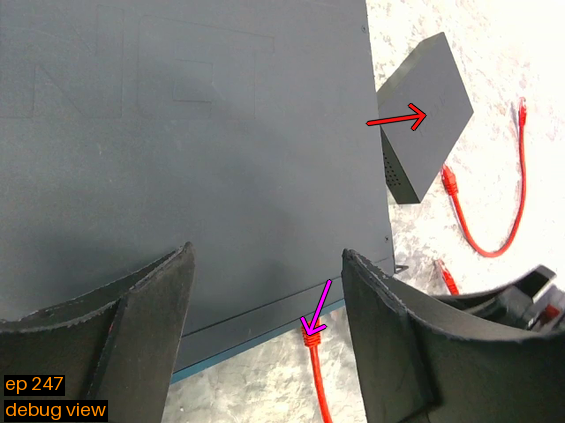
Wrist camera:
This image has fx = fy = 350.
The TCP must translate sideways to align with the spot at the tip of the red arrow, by 14 cm right.
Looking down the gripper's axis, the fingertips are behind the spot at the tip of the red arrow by 20 cm.
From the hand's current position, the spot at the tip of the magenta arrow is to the right.
